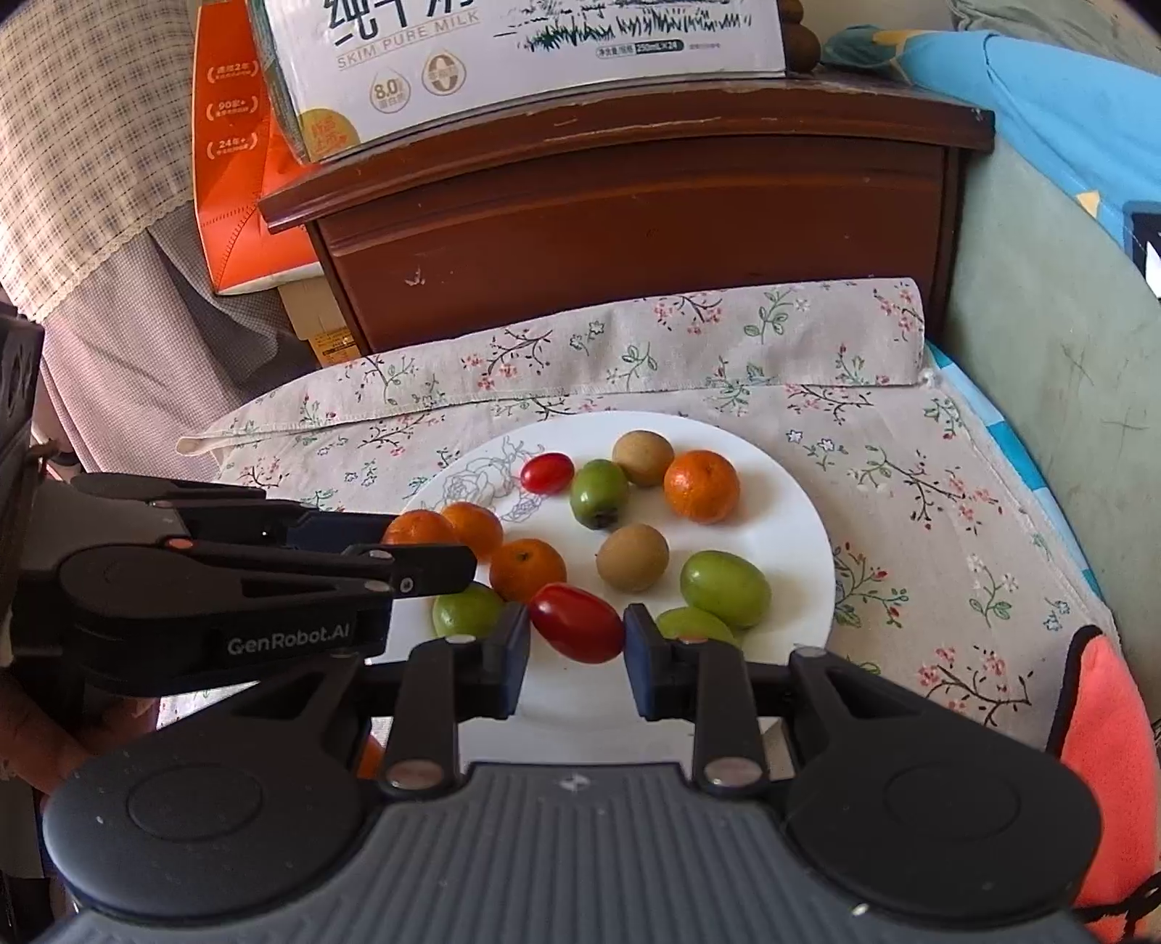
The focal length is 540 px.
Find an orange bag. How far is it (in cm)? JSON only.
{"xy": [232, 160], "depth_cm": 37.9}
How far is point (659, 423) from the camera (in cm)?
28.1
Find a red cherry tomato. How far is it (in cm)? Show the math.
Location: (576, 622)
Endpoints: (560, 653), (592, 594)
Span in pixels = sqrt((592 - 560)^2 + (653 - 594)^2) = 67 px
True span ≈ 1.8 cm
Distance = focal length * true span / span in pixels = 540 * 1.8 / 67 = 14.5 cm
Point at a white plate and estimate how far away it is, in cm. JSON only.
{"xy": [798, 508], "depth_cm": 22.6}
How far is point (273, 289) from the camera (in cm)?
48.1
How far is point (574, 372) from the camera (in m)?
0.34
